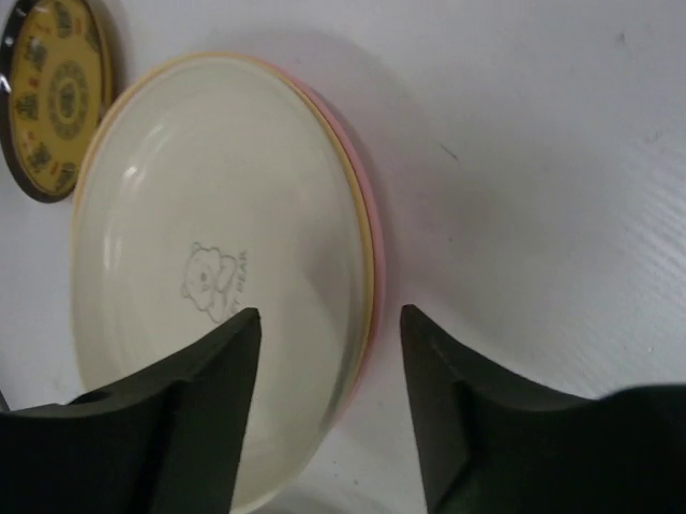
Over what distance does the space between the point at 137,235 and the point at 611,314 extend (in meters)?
0.236

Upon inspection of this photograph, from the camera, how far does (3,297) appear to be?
391 millimetres

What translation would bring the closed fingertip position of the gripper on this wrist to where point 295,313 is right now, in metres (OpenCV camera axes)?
(-0.018, 0.005, 0.046)

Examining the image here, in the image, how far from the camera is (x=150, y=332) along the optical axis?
0.811 ft

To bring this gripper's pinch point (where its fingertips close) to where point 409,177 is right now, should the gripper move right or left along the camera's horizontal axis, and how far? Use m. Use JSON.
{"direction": "right", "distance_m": 0.032}

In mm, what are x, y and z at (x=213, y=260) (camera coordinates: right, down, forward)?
(-69, 0, 221)

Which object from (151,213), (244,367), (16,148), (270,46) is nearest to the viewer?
(244,367)

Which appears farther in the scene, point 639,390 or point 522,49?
point 522,49

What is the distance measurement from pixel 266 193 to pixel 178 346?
0.106 metres

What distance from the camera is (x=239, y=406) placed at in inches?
4.68

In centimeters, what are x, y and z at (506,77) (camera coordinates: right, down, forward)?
(5.9, -6.7, 15.4)

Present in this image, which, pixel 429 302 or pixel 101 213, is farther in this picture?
pixel 101 213

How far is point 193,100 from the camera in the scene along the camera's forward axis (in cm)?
20.5

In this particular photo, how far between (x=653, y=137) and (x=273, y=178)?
144mm

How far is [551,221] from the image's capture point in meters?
0.150

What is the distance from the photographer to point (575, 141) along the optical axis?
0.144 metres

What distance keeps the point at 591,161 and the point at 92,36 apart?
30.2 cm

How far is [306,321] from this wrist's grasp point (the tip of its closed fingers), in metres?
0.045

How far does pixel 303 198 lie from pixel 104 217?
135mm

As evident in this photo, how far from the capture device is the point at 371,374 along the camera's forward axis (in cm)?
19.2

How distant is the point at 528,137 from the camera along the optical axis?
5.96 inches

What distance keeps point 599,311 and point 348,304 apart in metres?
0.091

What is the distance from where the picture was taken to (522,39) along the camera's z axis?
0.150 m

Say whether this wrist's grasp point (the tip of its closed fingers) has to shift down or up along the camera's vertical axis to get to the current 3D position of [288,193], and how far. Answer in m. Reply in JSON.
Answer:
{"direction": "up", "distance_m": 0.049}

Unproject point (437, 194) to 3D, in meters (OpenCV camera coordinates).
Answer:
(0.037, -0.026, 0.170)

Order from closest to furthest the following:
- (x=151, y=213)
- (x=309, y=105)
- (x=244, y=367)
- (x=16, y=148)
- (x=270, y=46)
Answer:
(x=244, y=367)
(x=309, y=105)
(x=270, y=46)
(x=151, y=213)
(x=16, y=148)
